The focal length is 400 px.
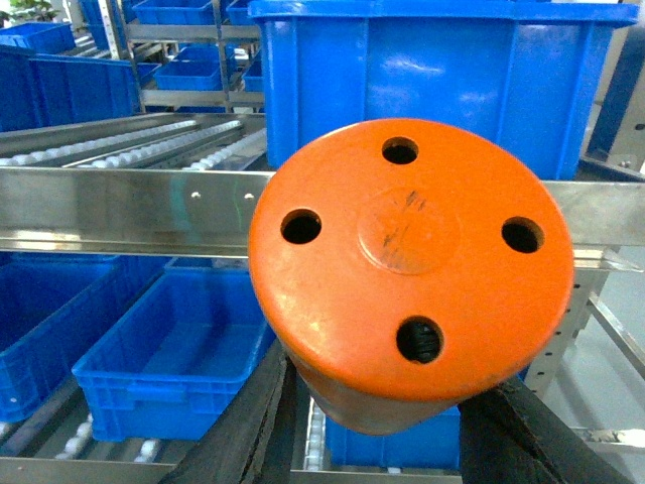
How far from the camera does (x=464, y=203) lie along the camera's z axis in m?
0.063

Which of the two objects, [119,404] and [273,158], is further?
[119,404]

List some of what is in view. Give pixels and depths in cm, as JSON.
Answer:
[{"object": "round orange plastic cap", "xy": [411, 264], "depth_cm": 6.1}]

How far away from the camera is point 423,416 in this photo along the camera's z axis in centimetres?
7.8

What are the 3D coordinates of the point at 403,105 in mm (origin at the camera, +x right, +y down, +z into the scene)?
(71, -140, 387)

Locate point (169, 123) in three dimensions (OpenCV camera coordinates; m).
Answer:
(-0.481, -0.386, 1.213)

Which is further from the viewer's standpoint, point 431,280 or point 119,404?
point 119,404

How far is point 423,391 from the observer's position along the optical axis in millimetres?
61

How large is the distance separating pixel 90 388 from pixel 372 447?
0.515 m

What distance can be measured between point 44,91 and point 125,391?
0.676 m

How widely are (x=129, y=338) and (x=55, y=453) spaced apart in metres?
0.238

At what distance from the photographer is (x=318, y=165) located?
6.6cm

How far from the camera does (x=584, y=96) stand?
0.380m

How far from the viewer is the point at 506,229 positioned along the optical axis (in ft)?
0.212

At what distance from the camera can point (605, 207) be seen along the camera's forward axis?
38.3cm

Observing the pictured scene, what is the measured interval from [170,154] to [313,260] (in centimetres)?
81.6

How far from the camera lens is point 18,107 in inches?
32.37
